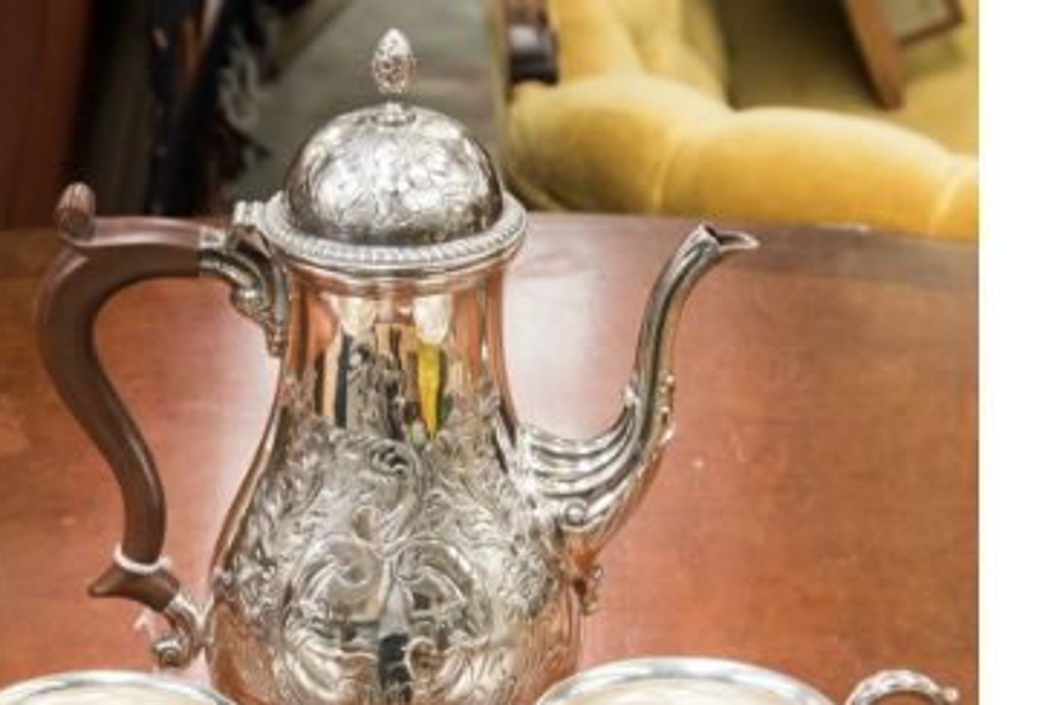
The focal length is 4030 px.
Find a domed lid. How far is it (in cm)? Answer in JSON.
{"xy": [394, 189], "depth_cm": 121.4}
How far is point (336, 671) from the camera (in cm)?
123.6
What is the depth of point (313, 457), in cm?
124.1
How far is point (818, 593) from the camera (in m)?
1.445
